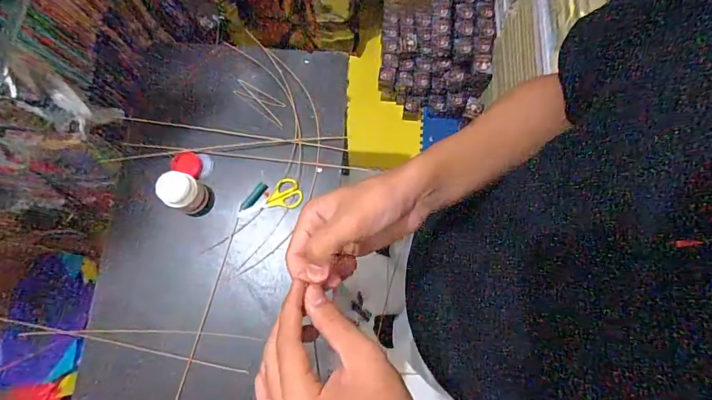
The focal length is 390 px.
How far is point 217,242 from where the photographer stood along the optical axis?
27.67 inches

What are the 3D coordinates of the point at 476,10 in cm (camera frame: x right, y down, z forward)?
(41.7, -65.5, 134.5)

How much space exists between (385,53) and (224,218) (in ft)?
3.279

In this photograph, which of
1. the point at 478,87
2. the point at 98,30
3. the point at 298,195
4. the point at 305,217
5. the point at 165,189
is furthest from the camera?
the point at 478,87

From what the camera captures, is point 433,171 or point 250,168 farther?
point 250,168

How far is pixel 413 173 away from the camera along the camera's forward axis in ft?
1.115

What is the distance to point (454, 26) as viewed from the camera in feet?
4.386

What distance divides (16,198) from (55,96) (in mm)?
549

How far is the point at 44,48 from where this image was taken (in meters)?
0.694

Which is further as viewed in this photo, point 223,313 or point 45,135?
point 45,135

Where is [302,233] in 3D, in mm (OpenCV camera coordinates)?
(-45, 28, 333)

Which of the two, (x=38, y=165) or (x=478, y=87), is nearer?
(x=38, y=165)

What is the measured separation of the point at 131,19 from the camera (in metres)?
0.892

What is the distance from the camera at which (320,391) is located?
25.6 centimetres

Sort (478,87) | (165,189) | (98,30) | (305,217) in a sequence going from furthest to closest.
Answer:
(478,87)
(98,30)
(165,189)
(305,217)

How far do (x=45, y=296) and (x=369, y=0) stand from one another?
1.395 meters

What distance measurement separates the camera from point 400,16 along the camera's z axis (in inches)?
56.80

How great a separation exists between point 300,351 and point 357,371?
41 millimetres

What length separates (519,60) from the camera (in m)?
1.282

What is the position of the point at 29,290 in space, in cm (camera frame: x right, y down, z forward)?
(-94.7, 26.2, 117.3)

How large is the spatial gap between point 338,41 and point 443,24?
391 millimetres

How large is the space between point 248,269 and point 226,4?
1093 millimetres

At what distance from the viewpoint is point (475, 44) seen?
51.99 inches
